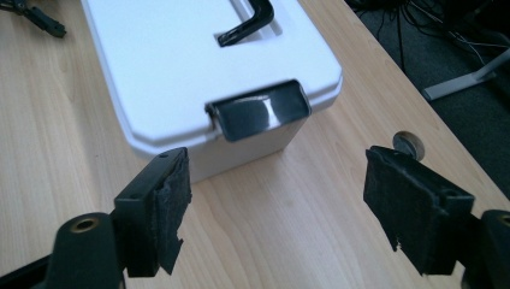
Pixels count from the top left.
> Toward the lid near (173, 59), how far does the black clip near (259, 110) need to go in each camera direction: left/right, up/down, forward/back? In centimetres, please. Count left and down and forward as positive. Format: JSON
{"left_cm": 6.6, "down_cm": -4.1, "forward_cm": 1.6}
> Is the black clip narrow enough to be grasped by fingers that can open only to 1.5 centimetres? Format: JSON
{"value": false}
